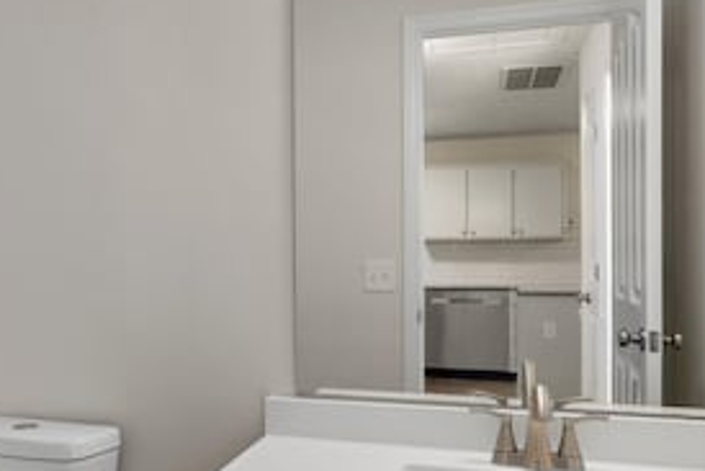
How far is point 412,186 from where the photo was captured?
5.24 ft

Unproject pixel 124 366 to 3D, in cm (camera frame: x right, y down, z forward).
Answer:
(-53, 31, 170)

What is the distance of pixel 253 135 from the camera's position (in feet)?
5.39

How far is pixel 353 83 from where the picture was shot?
1.62 metres

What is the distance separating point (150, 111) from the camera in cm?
169

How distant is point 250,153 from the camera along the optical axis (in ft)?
5.40

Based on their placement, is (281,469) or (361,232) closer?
(281,469)

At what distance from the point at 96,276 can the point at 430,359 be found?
777mm

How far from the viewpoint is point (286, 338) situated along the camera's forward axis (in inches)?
64.3

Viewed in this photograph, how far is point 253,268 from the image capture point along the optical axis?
1.65m

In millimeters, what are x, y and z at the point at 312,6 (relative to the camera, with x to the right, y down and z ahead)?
(-94, -482, 1619)

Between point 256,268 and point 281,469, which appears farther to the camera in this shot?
point 256,268

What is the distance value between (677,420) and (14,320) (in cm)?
142

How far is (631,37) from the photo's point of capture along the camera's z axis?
59.8 inches

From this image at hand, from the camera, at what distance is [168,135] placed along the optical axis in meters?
1.68

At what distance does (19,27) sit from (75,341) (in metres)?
0.79

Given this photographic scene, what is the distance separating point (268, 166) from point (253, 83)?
0.60ft

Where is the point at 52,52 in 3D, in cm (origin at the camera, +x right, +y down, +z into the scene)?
(-73, -44, 174)

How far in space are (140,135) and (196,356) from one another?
52cm

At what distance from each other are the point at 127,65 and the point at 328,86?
48 cm
